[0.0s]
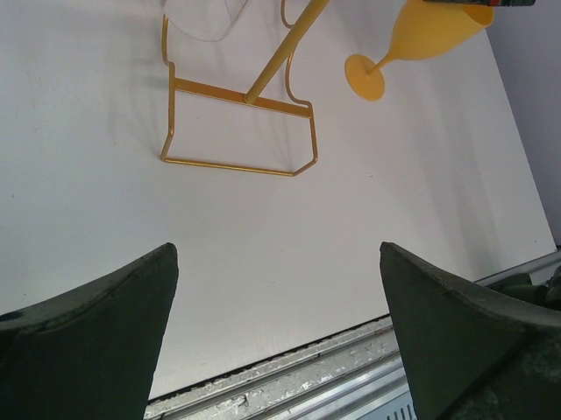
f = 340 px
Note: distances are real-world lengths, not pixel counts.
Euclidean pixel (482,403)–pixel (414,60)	17.4 inches
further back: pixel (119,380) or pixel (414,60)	pixel (414,60)
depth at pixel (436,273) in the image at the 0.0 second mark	4.2 inches
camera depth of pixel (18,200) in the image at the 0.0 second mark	10.4 inches
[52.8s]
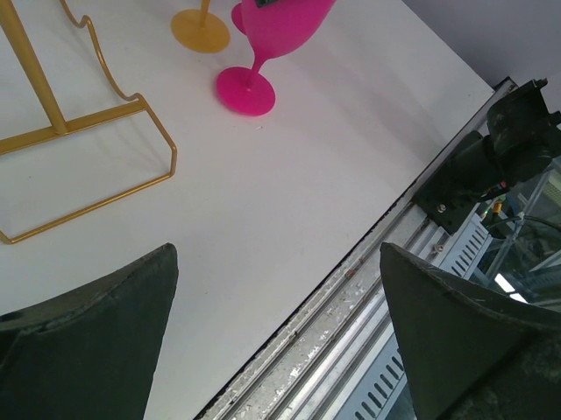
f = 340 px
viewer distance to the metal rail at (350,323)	13.7 inches
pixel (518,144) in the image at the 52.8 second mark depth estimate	14.3 inches
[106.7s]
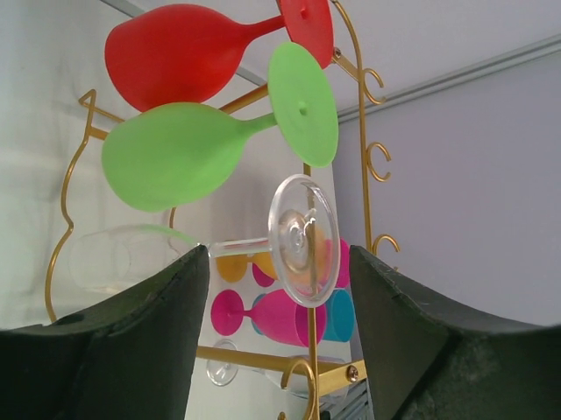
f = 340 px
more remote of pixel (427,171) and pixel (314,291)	pixel (427,171)
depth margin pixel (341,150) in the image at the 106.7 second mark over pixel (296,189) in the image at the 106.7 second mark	32.4 inches
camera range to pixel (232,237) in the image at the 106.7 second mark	24.1 inches
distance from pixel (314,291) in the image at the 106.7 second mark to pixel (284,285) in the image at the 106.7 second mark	1.0 inches
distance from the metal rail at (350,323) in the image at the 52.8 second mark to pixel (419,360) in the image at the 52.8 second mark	9.9 inches
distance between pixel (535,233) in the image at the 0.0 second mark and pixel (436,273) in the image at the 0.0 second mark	26.9 inches
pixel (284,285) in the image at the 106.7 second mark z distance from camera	6.5 inches
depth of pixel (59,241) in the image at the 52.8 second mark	11.4 inches
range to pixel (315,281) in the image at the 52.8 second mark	14.0 inches
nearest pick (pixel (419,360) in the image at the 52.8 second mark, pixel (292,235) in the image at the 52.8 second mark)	pixel (419,360) in the image at the 52.8 second mark
